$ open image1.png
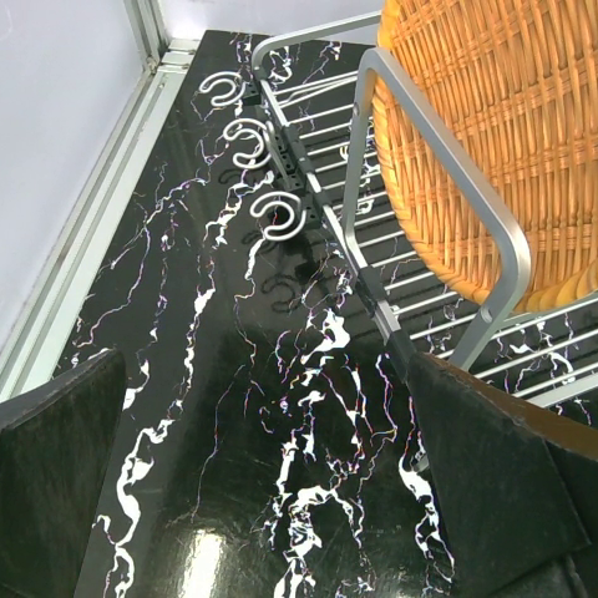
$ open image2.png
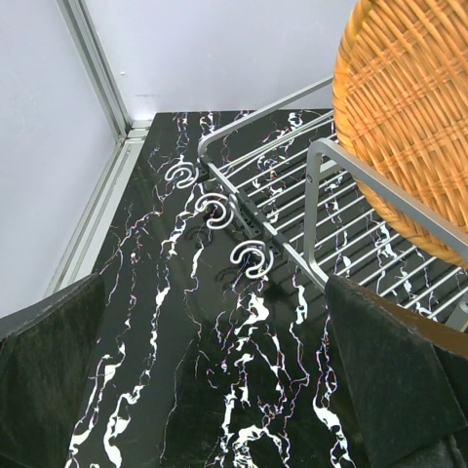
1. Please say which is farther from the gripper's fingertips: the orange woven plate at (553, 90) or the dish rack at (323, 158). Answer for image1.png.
The dish rack
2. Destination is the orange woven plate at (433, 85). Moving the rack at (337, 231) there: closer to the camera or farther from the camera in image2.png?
Closer
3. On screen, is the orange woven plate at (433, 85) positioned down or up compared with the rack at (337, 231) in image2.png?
Up
